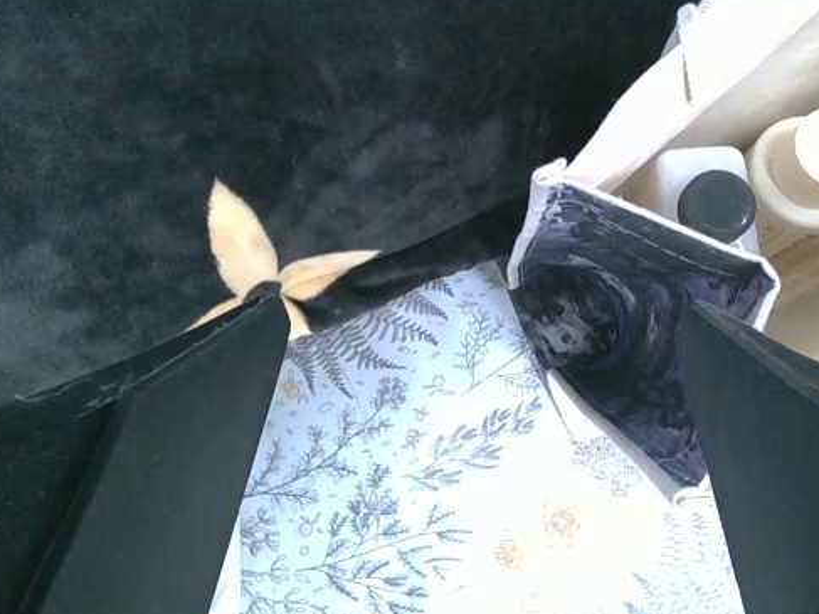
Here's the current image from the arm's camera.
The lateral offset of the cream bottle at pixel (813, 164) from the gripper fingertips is 172 mm right.
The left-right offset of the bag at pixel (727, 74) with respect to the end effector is 86 mm right.
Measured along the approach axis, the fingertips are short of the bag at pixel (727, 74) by 105 mm.
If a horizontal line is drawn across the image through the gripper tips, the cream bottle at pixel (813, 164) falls above it.
